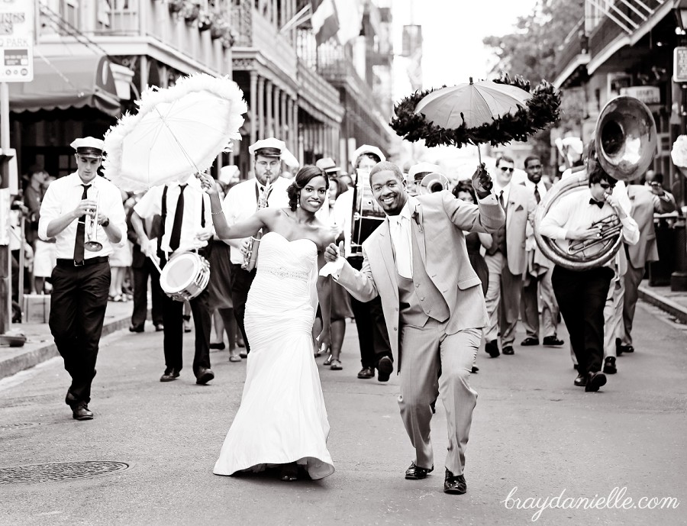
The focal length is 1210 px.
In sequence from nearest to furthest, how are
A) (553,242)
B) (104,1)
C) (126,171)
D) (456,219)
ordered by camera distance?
(456,219) < (126,171) < (553,242) < (104,1)

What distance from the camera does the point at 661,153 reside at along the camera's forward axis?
31.1 meters

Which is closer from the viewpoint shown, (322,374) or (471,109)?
(471,109)

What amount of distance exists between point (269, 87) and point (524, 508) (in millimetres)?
31406

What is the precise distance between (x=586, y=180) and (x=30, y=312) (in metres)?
8.59

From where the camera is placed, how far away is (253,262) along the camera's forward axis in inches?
440

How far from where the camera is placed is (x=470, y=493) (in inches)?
266

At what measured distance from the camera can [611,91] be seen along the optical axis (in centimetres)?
3762

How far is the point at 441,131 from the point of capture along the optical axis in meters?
6.98

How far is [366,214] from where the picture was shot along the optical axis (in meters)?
11.2

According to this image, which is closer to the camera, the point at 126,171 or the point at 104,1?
the point at 126,171

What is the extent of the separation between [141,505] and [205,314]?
4734 mm

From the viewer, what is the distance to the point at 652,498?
6.61 m

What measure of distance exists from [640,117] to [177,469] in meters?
6.25

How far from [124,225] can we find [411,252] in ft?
11.5

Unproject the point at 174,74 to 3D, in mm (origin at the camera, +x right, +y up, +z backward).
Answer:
(-4194, 4677, -29938)

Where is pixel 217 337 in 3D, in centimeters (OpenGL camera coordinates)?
(-149, -87, -1422)

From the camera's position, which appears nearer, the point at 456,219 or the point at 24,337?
the point at 456,219

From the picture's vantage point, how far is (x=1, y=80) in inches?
534

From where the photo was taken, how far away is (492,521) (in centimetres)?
613

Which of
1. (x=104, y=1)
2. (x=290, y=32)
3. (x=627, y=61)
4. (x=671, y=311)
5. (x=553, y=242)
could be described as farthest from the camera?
(x=290, y=32)

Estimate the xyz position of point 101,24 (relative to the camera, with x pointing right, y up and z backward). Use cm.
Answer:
(-536, 527, -2670)

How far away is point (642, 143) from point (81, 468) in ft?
20.9
